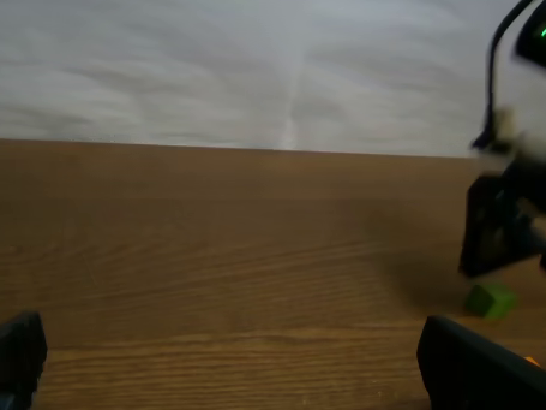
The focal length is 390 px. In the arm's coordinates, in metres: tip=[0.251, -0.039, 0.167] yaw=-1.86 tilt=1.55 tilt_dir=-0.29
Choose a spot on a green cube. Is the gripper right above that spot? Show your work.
Green cube: at (490, 302)
Spot straight below the gripper: below the image
Error right in the image ≈ 0.262 m
Error up in the image ≈ 0.229 m
Image right, in the arm's axes = (cos(yaw), sin(yaw)) = (cos(-1.86), sin(-1.86)) = (-0.285, -0.958)
Image up, in the arm's axes = (-sin(yaw), cos(yaw)) = (0.958, -0.285)
Move = error right · image right + error up · image up = 0.262 · (-0.285, -0.958) + 0.229 · (0.958, -0.285) = (0.145, -0.316) m
Goal = tip + move = (0.251, -0.039) + (0.145, -0.316) = (0.396, -0.355) m
Distance to move = √(0.145² + (-0.316)²) = 0.348 m
Lined up (within 0.02 m)? 0.348 ≥ 0.02, so no
